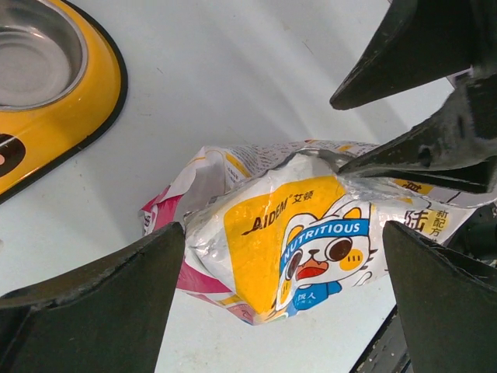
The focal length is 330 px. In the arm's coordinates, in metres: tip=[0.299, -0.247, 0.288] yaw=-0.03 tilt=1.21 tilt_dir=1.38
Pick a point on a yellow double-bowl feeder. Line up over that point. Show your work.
Yellow double-bowl feeder: pixel (43, 74)
Spot straight below the gripper: (254, 239)
Offset right in the picture ≈ -0.186 m
Offset up in the picture ≈ 0.207 m
Picture right, in the arm's axes = (cos(yaw), sin(yaw)) = (cos(-0.03), sin(-0.03)) = (1.000, -0.030)
Picture up, in the arm's axes = (-sin(yaw), cos(yaw)) = (0.030, 1.000)
Move = offset right × picture right + offset up × picture up = -0.186 × (1.000, -0.030) + 0.207 × (0.030, 1.000) = (-0.180, 0.213) m
Goal = tip + move = (0.299, -0.247) + (-0.180, 0.213) = (0.119, -0.034) m
Length of the move = √((-0.180)² + 0.213²) = 0.279 m
Lined up before the move (within 0.02 m)? 0.279 ≥ 0.02, so no
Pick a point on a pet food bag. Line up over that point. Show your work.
Pet food bag: pixel (283, 221)
Spot straight below the gripper: (254, 239)
Offset right in the picture ≈ 0.019 m
Offset up in the picture ≈ 0.012 m
Picture right, in the arm's axes = (cos(yaw), sin(yaw)) = (cos(-0.03), sin(-0.03)) = (1.000, -0.030)
Picture up, in the arm's axes = (-sin(yaw), cos(yaw)) = (0.030, 1.000)
Move = offset right × picture right + offset up × picture up = 0.019 × (1.000, -0.030) + 0.012 × (0.030, 1.000) = (0.019, 0.011) m
Goal = tip + move = (0.299, -0.247) + (0.019, 0.011) = (0.318, -0.236) m
Length of the move = √(0.019² + 0.011²) = 0.022 m
Lined up before the move (within 0.02 m)? 0.022 ≥ 0.02, so no
